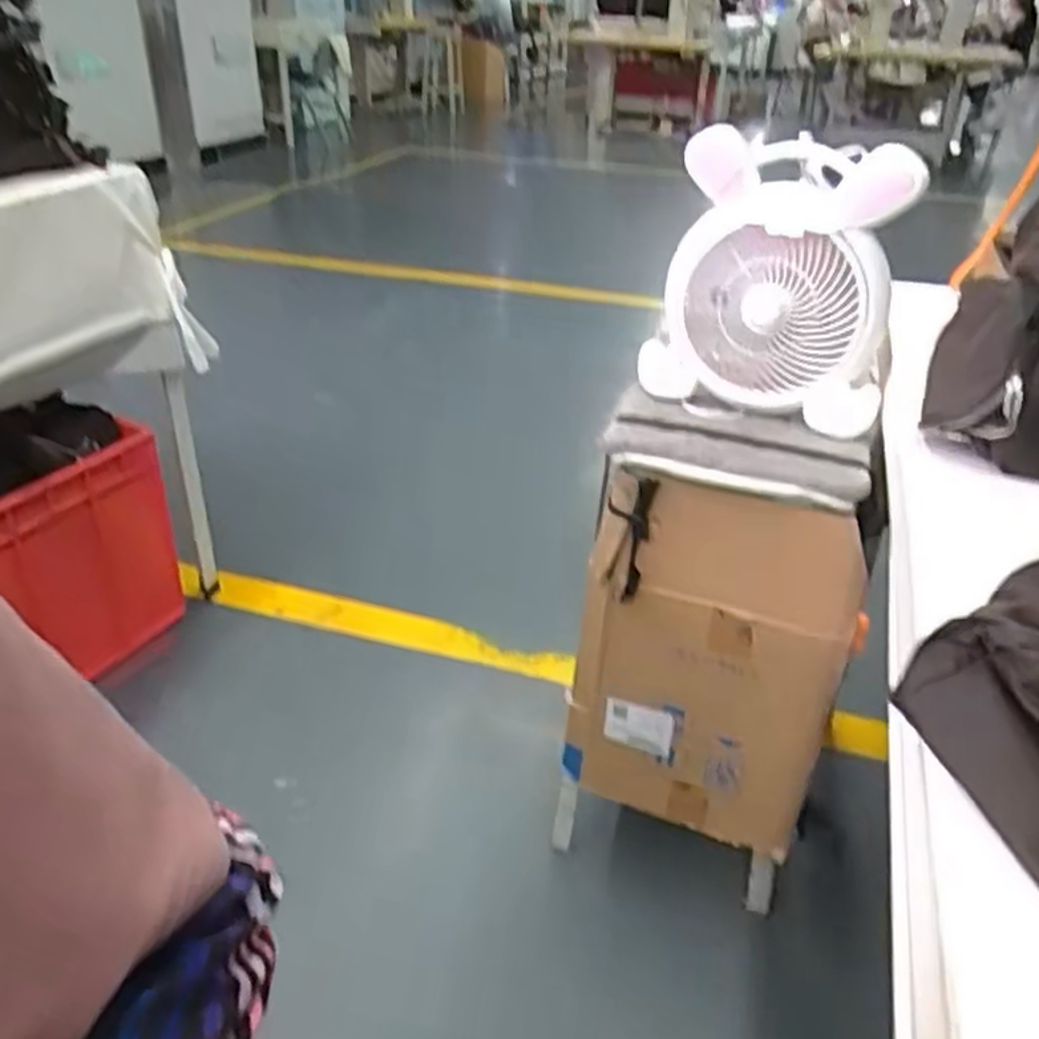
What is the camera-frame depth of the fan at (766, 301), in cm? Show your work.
Edge pixels: (809, 136), (748, 411)
Physical span across the view ~ 29.6 cm
Span in the image = sqrt((809 - 748)**2 + (411 - 136)**2) = 282 px
Focal length ~ 880 px
Distance from the camera = focal length * physical span / span in the image = 880 * 29.6 / 282 = 92.4 cm
